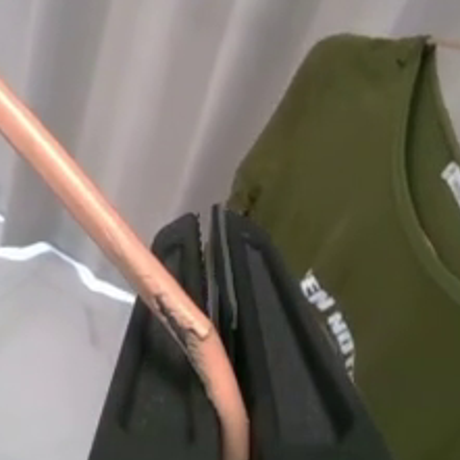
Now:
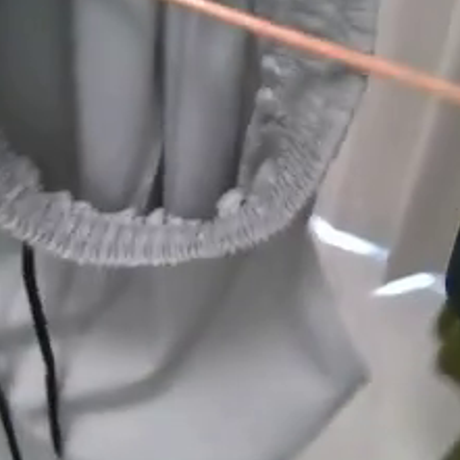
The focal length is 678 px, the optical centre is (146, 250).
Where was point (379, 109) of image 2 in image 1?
[136, 171]
